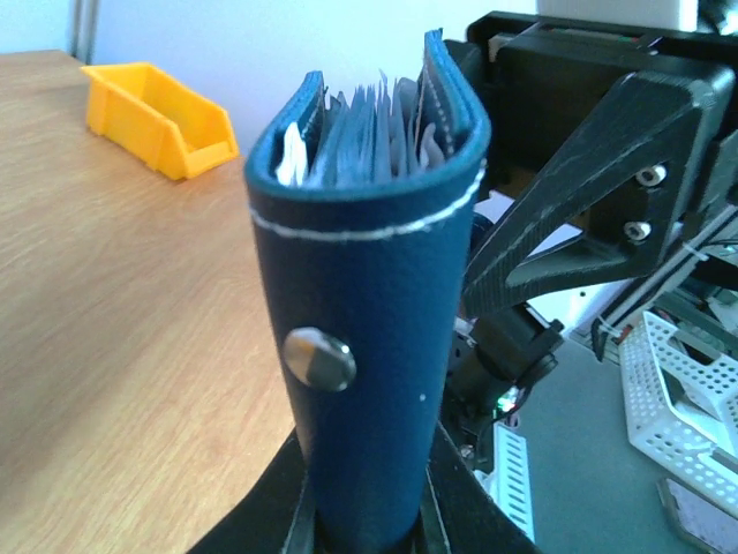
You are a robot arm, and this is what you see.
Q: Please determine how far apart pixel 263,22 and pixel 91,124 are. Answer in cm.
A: 28.6 centimetres
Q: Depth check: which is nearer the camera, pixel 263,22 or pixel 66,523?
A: pixel 66,523
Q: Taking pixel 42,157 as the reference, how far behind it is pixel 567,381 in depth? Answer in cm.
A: 15.3 centimetres
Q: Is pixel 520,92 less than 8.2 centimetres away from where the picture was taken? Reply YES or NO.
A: NO
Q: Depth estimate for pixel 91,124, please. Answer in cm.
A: 59.4 centimetres
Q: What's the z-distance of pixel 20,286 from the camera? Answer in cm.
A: 38.9 centimetres
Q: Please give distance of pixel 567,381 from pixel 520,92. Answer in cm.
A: 61.2 centimetres
